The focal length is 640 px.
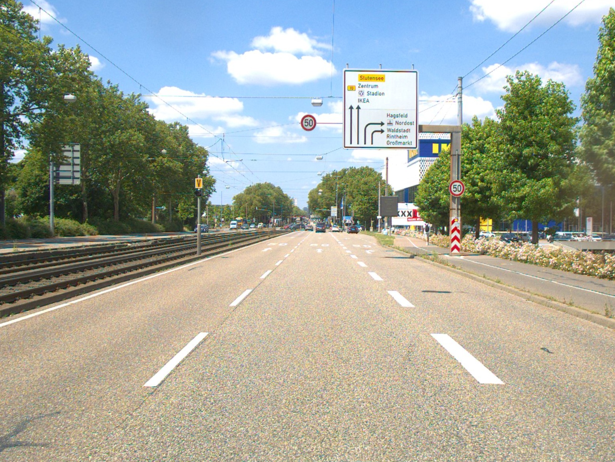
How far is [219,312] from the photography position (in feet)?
37.3

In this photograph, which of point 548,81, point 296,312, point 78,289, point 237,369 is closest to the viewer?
point 237,369

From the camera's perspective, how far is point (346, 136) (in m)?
29.6

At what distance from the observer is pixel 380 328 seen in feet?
32.0

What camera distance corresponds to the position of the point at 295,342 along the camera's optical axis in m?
8.66

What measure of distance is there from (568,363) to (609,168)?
1095 centimetres

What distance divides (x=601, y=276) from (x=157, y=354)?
1444cm

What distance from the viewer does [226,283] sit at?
671 inches

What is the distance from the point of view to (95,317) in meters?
10.8

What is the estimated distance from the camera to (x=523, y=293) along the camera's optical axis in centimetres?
1480

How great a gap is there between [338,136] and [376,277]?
11.8m

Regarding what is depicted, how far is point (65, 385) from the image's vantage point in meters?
6.35

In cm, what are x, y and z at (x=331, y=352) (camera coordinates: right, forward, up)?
(30, 796, -143)

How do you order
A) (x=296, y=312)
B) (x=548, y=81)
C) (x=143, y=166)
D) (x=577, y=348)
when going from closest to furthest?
(x=577, y=348) < (x=296, y=312) < (x=548, y=81) < (x=143, y=166)

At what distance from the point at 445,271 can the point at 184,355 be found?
1595cm

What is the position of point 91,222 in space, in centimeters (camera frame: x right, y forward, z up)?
(-2326, 7048, 88)

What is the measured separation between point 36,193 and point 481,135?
154 ft

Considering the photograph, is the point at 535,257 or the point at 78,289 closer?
the point at 78,289

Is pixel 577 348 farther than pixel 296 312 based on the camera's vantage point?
No

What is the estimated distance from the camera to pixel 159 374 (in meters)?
6.86

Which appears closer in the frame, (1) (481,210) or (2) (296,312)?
(2) (296,312)

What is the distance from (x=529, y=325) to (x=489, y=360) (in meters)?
3.12

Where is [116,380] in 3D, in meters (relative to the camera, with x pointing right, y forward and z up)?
(-1.92, 6.57, -1.43)
